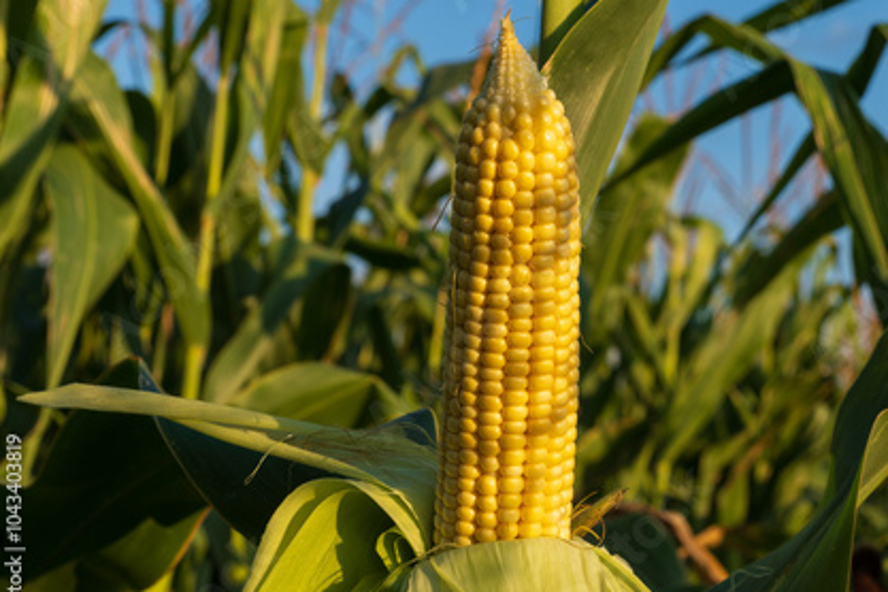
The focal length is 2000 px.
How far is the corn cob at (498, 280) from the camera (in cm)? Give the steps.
Opposite edges: (504, 17), (474, 545)
Physical span: about 17.3 cm
Span in the image = sqrt((504 - 474)^2 + (545 - 17)^2) = 529 px
Depth = focal length * physical span / span in the image = 2000 * 17.3 / 529 = 65.4 cm
